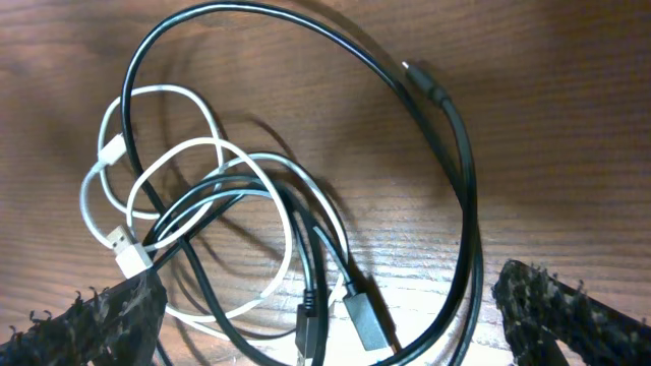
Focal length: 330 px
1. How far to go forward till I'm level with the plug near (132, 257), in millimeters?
about 72 millimeters
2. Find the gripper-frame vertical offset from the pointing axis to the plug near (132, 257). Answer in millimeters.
40 millimeters down
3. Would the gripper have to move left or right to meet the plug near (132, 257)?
left
